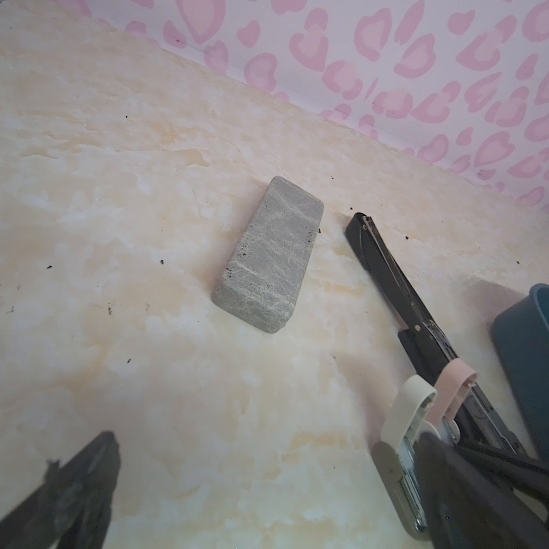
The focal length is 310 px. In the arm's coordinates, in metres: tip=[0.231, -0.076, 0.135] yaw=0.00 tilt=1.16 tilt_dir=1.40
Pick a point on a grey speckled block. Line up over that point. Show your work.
Grey speckled block: at (261, 281)
Going straight down, the gripper lands at: (183, 490)
Gap right in the image ~ 0.036 m
Gap up in the image ~ 0.133 m
Image right, in the arm's axes = (cos(yaw), sin(yaw)) = (cos(0.00), sin(0.00)) = (1.000, 0.000)
Image up, in the arm's axes = (-sin(yaw), cos(yaw)) = (0.000, 1.000)
Move = gap right * image right + gap up * image up = 0.036 * (1.000, 0.000) + 0.133 * (0.000, 1.000) = (0.036, 0.133) m
New position = tip + move = (0.231, -0.076) + (0.036, 0.133) = (0.267, 0.057) m
Length of the move = sqrt(0.036**2 + 0.133**2) = 0.138 m
Lined up before the move (within 0.02 m)? 0.138 >= 0.02, so no
